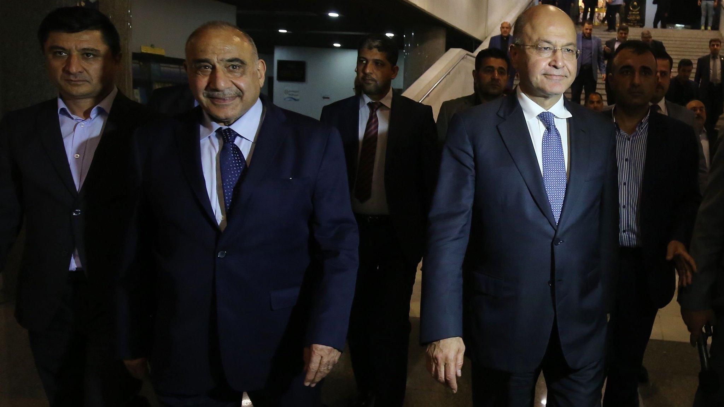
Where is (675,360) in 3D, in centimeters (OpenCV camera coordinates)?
(215, 107, 424)

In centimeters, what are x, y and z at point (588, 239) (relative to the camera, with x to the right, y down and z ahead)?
(80, 13, 218)

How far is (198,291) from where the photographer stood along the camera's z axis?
2.04 m

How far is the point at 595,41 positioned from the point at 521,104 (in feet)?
28.5

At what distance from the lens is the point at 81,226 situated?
8.06 feet

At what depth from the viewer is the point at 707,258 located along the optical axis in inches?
91.7

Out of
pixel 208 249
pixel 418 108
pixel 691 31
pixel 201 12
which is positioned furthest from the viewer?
pixel 691 31

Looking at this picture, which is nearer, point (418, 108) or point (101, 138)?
point (101, 138)

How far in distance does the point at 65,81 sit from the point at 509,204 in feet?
5.97

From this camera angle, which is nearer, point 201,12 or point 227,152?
point 227,152

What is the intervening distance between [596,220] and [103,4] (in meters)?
4.25

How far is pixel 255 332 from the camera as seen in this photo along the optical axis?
2.09m

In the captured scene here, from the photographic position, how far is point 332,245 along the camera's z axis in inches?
85.0

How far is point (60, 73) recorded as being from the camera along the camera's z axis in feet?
8.25

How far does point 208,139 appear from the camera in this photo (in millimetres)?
2146

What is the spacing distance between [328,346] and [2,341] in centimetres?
333

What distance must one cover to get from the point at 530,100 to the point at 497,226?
0.47 metres

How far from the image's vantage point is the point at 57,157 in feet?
8.04

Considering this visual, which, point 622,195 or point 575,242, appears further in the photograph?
point 622,195

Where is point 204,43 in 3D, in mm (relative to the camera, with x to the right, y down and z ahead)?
(-524, -531, 2055)

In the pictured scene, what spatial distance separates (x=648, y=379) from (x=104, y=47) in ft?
12.0

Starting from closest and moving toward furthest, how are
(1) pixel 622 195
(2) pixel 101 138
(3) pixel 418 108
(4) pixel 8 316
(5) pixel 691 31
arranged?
(2) pixel 101 138, (1) pixel 622 195, (3) pixel 418 108, (4) pixel 8 316, (5) pixel 691 31

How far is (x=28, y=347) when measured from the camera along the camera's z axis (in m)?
4.23
